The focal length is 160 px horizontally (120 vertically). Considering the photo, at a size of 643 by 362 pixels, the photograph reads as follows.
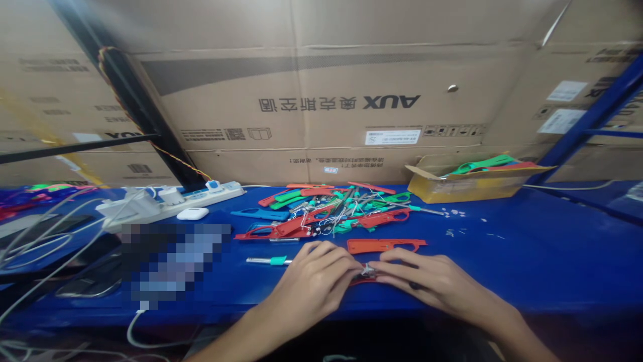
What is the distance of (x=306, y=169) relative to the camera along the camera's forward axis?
519 millimetres

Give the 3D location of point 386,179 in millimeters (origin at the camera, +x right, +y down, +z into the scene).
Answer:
(202, -7, 542)

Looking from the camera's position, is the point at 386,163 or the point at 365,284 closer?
the point at 365,284

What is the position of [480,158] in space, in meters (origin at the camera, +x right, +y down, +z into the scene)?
(0.479, -0.092, 0.503)

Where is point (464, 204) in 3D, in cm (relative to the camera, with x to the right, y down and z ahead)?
(38.7, 8.7, 45.3)

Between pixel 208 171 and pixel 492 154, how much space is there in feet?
2.95

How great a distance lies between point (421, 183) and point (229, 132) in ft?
1.83

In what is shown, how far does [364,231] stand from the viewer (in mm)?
343

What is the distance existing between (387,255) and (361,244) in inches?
3.20

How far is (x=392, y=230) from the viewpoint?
0.34 m

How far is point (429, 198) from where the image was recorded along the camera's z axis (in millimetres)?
435

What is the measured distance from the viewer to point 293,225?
0.34 meters

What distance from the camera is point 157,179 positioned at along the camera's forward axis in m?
0.53

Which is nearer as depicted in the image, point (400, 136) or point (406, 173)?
point (400, 136)

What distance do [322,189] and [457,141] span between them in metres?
0.42

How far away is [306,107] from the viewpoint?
39.5cm

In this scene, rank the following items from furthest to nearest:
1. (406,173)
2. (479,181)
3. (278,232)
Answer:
(406,173) → (479,181) → (278,232)

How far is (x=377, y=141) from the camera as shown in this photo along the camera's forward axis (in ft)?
1.48

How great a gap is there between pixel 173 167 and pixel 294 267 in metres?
0.54

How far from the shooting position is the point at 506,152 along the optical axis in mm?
483

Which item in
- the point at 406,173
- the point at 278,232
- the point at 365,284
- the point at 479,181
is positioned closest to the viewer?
the point at 365,284

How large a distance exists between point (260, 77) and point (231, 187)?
0.38 m

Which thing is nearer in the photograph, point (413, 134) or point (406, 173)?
point (413, 134)
